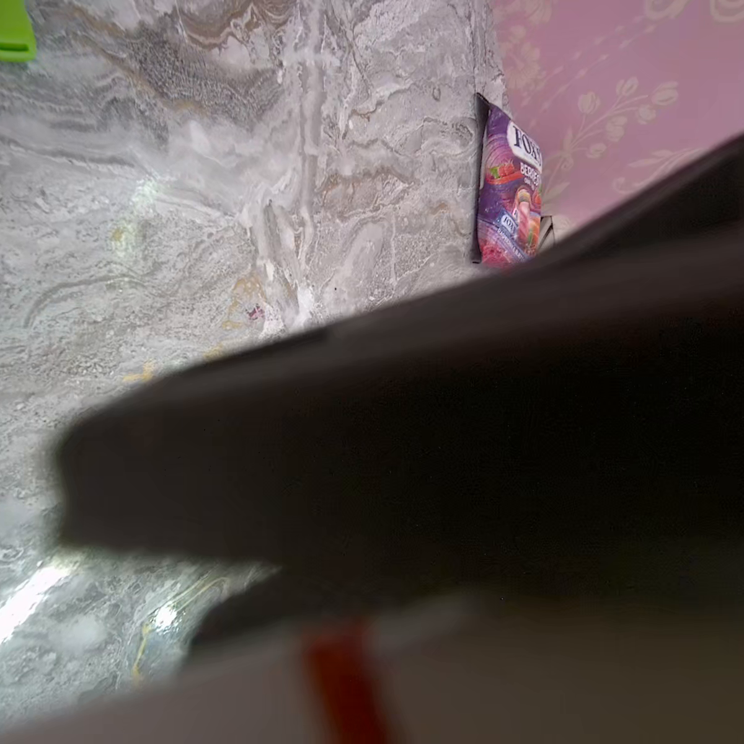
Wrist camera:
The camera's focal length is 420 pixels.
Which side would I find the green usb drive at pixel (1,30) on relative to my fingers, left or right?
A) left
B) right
A
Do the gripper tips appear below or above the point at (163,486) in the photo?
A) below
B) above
A
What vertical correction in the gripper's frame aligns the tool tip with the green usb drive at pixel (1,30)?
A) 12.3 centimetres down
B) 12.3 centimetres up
B
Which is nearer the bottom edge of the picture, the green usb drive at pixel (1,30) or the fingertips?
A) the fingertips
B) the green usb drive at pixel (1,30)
A
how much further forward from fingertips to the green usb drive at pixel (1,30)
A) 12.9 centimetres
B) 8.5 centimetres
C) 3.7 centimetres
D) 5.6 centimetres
A
